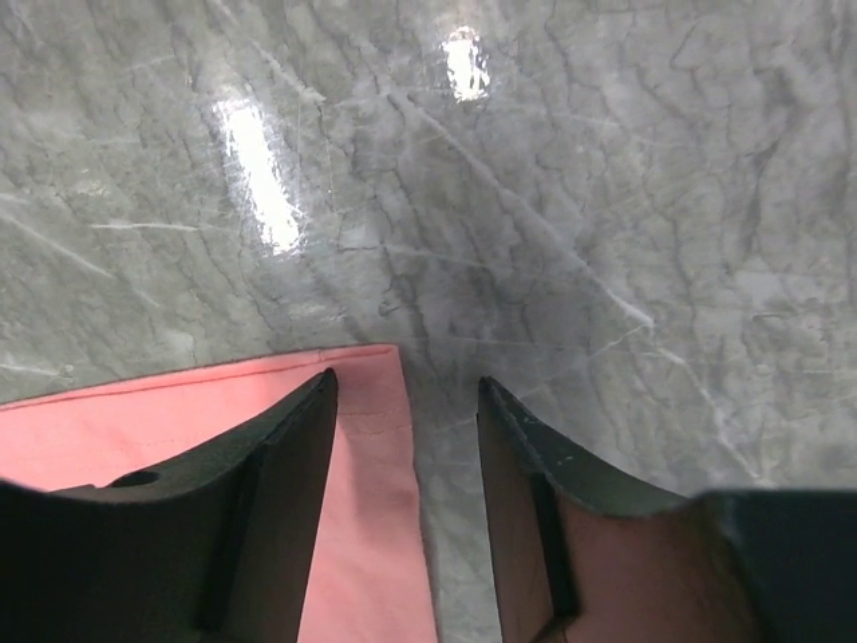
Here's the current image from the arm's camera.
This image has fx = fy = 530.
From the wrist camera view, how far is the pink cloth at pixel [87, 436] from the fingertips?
The pink cloth at pixel [87, 436] is 0.108 meters away.
